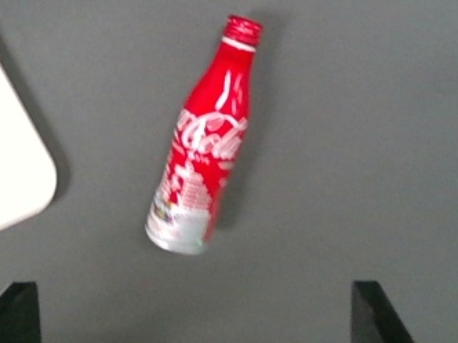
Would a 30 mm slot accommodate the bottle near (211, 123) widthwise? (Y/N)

N

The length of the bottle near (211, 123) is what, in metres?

around 0.19 m

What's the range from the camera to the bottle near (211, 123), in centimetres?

around 39 cm

